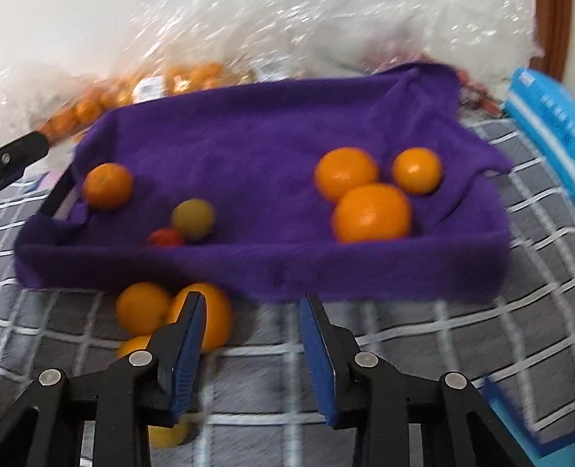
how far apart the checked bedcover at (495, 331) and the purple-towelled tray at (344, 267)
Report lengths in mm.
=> 97 mm
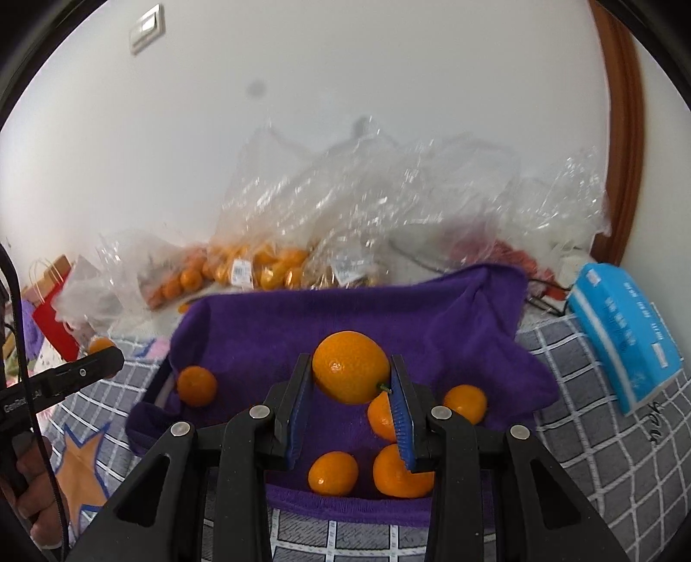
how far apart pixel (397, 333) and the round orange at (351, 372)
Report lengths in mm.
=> 164 mm
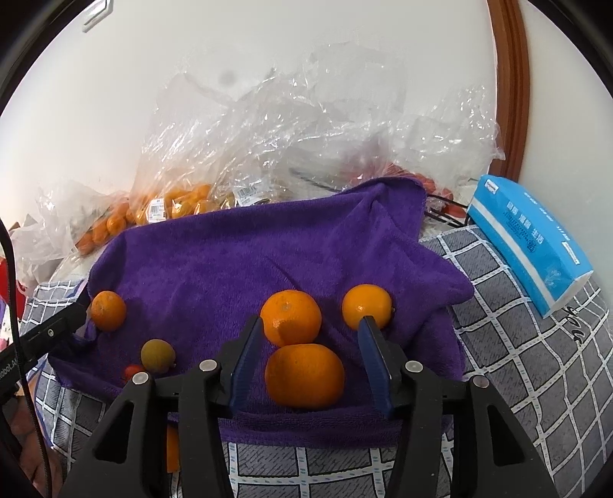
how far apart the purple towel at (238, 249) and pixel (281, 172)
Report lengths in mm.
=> 102 mm
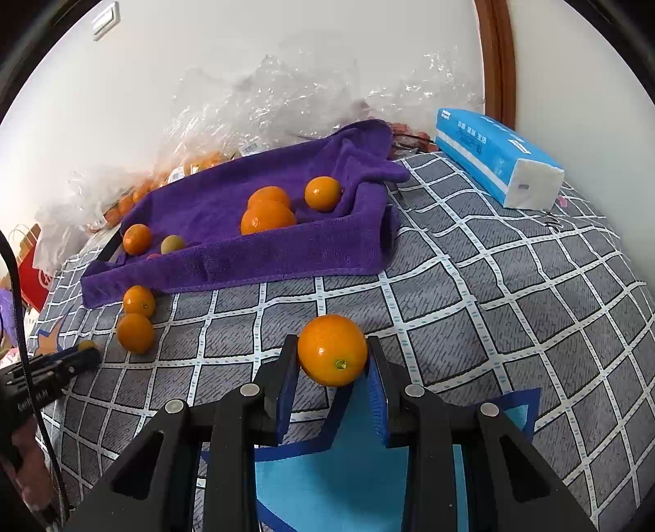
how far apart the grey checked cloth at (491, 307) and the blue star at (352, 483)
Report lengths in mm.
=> 120 mm
